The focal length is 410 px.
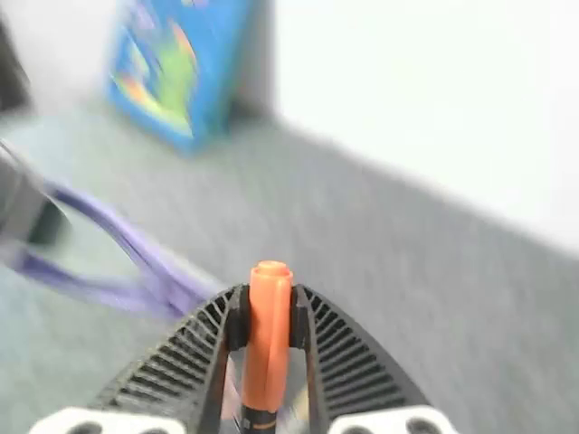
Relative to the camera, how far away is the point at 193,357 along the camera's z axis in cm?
9.3

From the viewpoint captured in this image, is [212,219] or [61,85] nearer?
[212,219]

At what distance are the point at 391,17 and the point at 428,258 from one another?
0.259 meters

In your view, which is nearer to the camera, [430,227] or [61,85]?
[430,227]

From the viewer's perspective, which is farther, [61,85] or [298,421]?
[61,85]

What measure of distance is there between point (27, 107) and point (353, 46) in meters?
1.206

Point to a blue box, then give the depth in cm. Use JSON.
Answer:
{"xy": [172, 72], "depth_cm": 55.0}

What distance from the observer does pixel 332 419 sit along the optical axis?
78 millimetres

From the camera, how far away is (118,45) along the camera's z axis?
596mm

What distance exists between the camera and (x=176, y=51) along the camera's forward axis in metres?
0.543

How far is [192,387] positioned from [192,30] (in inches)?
21.01

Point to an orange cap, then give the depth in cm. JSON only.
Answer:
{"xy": [268, 325], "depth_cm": 12.4}

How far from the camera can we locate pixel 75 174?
20.24 inches

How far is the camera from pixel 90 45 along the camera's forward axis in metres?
0.839

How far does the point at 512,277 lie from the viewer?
418 mm

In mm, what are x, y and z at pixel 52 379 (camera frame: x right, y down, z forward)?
(-197, 130, 326)

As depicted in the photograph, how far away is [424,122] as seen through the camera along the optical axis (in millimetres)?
474

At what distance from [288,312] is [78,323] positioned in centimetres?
31.3

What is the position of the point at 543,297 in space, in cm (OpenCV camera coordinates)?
(23.9, 7.8, 40.0)
